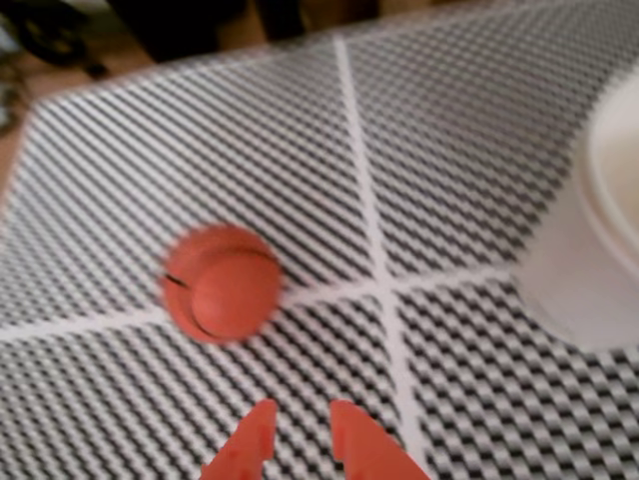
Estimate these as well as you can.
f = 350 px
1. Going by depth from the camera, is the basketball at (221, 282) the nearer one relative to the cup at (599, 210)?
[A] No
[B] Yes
[A] No
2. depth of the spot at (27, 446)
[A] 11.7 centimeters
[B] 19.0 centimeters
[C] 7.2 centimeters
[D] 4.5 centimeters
[B] 19.0 centimeters
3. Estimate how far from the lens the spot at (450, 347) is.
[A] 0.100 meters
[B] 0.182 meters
[B] 0.182 meters
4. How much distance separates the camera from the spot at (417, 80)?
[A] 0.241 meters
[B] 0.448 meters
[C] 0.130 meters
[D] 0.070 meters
[A] 0.241 meters
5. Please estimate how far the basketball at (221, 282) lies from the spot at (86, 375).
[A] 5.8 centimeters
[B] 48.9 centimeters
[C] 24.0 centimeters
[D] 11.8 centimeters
[D] 11.8 centimeters
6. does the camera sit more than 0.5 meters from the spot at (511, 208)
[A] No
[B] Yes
[A] No
